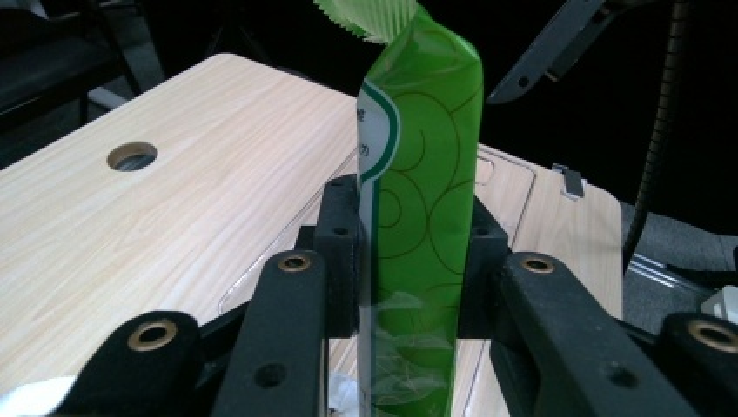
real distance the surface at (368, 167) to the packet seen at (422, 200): 13 mm
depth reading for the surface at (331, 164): 437 mm
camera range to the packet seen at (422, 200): 76 mm
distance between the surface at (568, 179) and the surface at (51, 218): 554 mm
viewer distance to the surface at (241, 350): 54 mm
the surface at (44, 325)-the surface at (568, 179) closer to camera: the surface at (44, 325)
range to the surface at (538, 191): 448 mm
